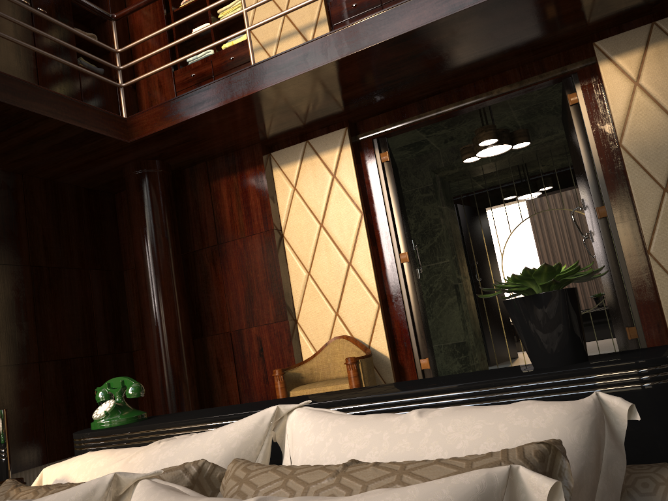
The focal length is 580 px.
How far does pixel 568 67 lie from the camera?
331 cm

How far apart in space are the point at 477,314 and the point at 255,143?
2.58 meters

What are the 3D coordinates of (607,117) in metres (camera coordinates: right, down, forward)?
(1.52, -0.74, 3.22)

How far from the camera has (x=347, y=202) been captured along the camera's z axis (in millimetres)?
3718

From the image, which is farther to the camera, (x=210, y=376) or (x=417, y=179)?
(x=417, y=179)

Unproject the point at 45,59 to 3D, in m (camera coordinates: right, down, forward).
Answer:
(-1.95, -1.29, 3.91)

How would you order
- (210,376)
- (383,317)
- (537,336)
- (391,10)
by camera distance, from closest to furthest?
(537,336), (391,10), (383,317), (210,376)

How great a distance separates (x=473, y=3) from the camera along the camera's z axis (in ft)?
8.84

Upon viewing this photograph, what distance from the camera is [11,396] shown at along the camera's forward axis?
337 cm

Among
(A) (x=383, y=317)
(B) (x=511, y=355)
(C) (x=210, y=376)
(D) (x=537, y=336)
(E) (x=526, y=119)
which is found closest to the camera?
(D) (x=537, y=336)

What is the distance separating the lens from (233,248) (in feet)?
13.0

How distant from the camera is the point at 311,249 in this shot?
3.80 meters

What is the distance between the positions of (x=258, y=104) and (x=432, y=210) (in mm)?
2260

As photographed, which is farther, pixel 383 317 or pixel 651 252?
pixel 383 317

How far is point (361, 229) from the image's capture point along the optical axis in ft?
12.0

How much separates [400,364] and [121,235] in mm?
2340

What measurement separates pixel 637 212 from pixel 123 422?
269cm

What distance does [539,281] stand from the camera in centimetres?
115

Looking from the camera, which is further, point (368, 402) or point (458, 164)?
point (458, 164)

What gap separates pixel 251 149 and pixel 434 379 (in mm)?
2926

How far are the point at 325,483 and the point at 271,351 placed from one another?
3.09 m

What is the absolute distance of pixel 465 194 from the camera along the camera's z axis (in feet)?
17.5

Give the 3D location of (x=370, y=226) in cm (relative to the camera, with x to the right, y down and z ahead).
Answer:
(23, -15, 373)
